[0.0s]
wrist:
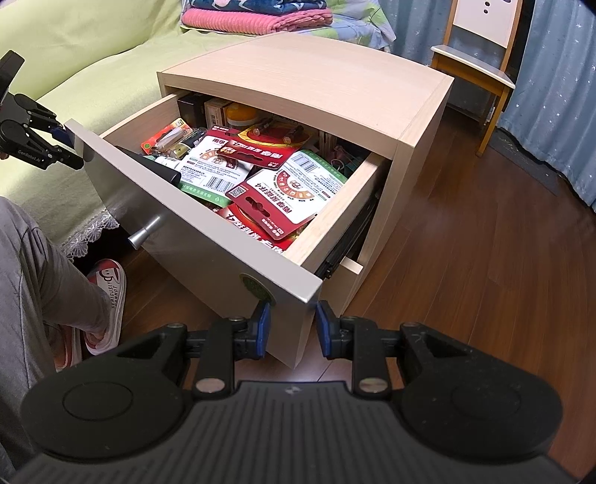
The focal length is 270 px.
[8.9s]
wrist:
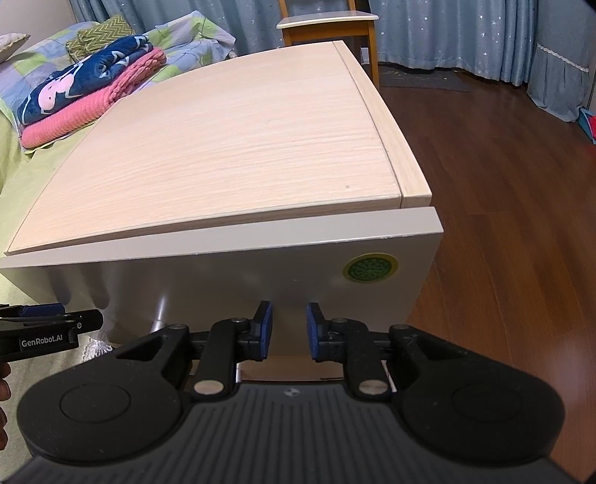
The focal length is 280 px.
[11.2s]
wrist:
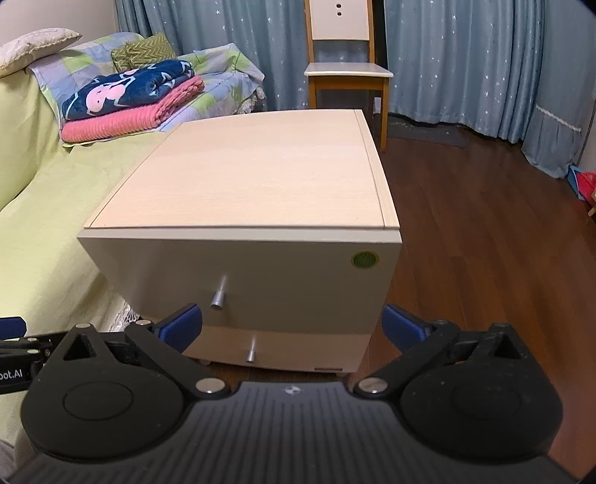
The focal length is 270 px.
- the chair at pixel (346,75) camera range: 1067 mm
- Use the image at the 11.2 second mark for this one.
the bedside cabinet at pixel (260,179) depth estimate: 338 mm
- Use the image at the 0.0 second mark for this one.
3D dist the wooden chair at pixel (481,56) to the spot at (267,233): 1601 mm
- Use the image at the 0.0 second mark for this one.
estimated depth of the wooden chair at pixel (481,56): 1011 mm
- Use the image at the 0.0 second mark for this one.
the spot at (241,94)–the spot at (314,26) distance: 902 mm
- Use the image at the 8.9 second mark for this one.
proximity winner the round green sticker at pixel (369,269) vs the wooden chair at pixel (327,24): the round green sticker
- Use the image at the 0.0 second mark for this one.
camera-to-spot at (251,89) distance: 283 mm
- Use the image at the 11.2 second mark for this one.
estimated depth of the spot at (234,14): 1199 mm
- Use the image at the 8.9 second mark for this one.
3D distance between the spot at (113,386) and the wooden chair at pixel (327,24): 1229 mm
